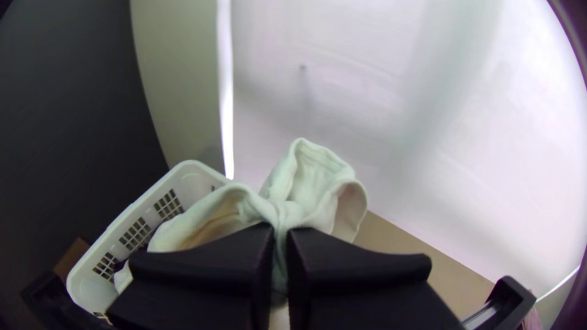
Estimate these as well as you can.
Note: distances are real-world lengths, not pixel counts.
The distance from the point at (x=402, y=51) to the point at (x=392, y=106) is 11.8 cm.
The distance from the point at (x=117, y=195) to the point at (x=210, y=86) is 85.5 cm.
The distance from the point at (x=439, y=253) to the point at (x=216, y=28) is 87.9 cm.
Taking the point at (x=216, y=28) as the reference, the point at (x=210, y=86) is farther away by 14.7 cm.
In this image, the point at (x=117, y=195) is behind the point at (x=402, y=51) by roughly 62.1 cm.
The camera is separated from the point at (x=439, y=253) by 44.0 cm.
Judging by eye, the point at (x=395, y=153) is 43.0 cm from the camera.
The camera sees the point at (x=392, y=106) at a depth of 37.3 cm.
